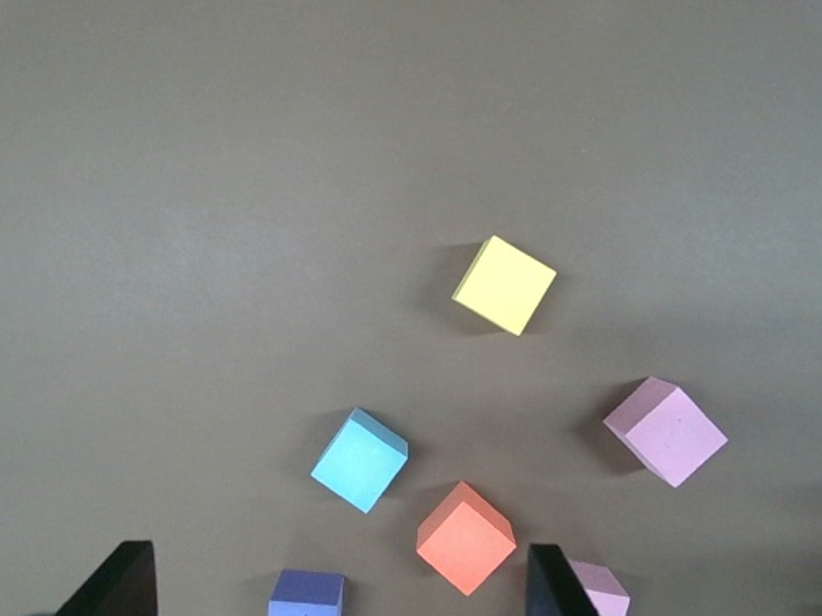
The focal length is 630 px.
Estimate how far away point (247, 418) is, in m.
0.60
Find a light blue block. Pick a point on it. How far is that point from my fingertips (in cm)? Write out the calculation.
Where the fingertips would meet: at (340, 579), depth ≈ 16.4 cm
Light blue block: at (366, 455), depth ≈ 53.7 cm
Ahead = object depth - fingertip depth = 53.7 - 16.4 = 37.3 cm
Right of the fingertips ≈ -0.2 cm
Down from the fingertips ≈ 3.5 cm
Straight-line distance = √(ahead² + right² + down²) = √(37.3² + (-0.2)² + 3.5²) = 37.5 cm
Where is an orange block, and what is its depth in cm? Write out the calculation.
Location: (467, 538)
Opposite edges: (437, 571), (494, 508)
Apparent size = √((494 - 437)² + (571 - 508)²) = 85 px
Real size ≈ 7.5 cm
Depth = focal length × real size / apparent size = 630 × 7.5 / 85 = 55.6 cm
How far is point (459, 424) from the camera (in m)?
0.59
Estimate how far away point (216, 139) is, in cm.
57.6
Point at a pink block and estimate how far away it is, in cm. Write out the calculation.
Location: (659, 422)
Opposite edges: (632, 395), (699, 465)
Apparent size = √((699 - 632)² + (465 - 395)²) = 97 px
Real size ≈ 7.9 cm
Depth = focal length × real size / apparent size = 630 × 7.9 / 97 = 51.3 cm
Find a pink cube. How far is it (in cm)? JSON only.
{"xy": [605, 590], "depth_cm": 54.2}
